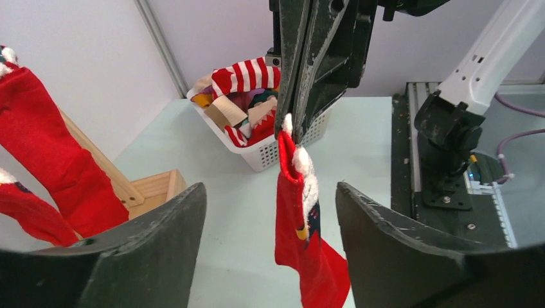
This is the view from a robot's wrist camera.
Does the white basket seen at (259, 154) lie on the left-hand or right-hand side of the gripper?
Easy: left.
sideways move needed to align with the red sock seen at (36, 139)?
Roughly 8.9 inches left.
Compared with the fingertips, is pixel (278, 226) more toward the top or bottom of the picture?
Pixel (278, 226) is closer to the bottom edge than the fingertips.
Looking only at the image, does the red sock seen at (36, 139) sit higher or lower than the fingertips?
The red sock seen at (36, 139) is higher in the image.
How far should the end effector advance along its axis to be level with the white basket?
Around 10.8 inches forward.
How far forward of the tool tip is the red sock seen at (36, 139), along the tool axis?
Something like 3.8 inches.
